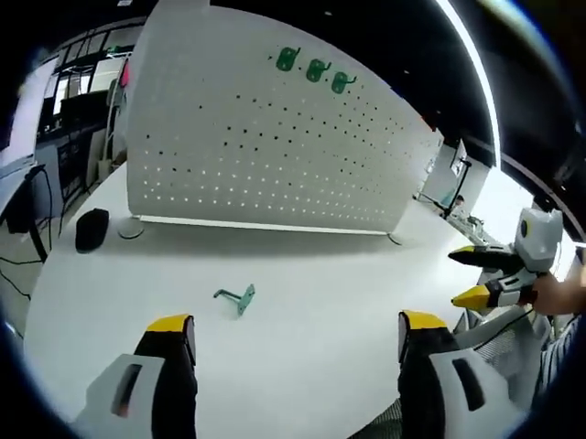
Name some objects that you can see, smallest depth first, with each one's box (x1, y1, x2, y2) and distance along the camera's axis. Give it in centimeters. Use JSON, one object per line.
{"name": "green metal hook", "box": [213, 284, 255, 316], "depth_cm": 20.7}
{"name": "green metal hook", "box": [306, 59, 331, 82], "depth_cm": 24.6}
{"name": "white pegboard", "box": [126, 2, 441, 230], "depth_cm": 24.8}
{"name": "green metal hook", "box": [331, 71, 357, 94], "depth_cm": 26.6}

